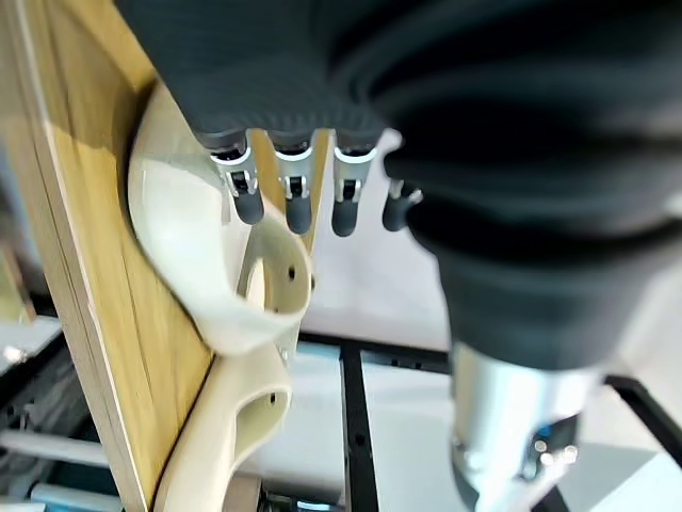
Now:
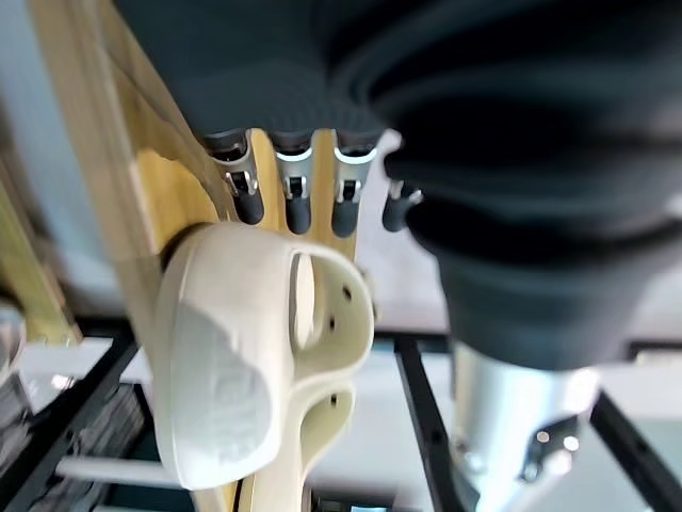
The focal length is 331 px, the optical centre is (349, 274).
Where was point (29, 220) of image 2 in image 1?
out of view
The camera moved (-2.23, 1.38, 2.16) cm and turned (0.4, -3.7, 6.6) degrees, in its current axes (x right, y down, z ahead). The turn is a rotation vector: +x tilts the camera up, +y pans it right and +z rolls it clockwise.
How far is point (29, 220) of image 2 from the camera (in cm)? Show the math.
In image 1: out of view, so can't triangulate
Depth ≈ 22.5 cm
